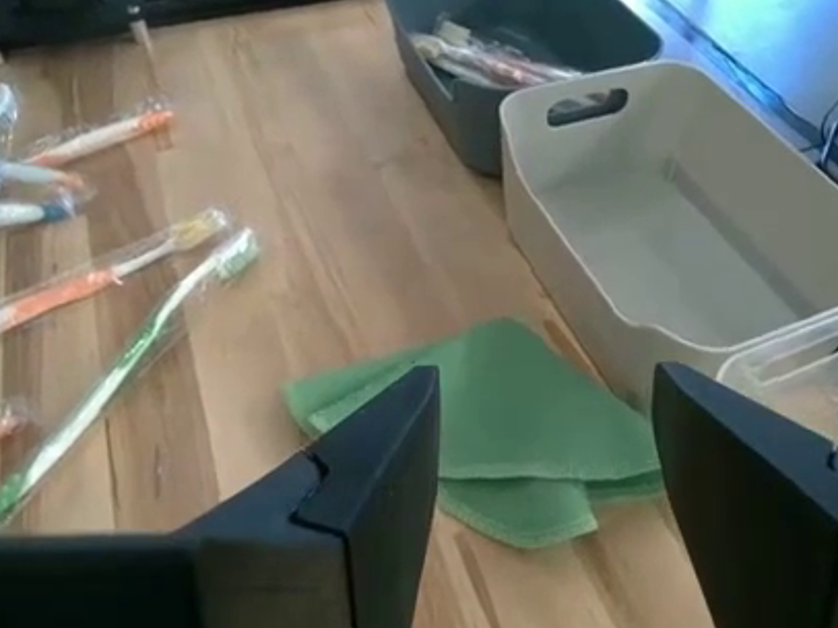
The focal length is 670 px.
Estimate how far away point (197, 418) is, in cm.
31.7
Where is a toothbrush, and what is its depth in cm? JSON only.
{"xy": [236, 253], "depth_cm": 37.8}
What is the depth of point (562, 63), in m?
0.530
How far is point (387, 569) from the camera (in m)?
0.071
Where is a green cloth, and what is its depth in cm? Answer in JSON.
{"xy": [548, 447], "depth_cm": 29.4}
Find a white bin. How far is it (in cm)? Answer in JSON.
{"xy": [694, 242], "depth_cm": 41.3}
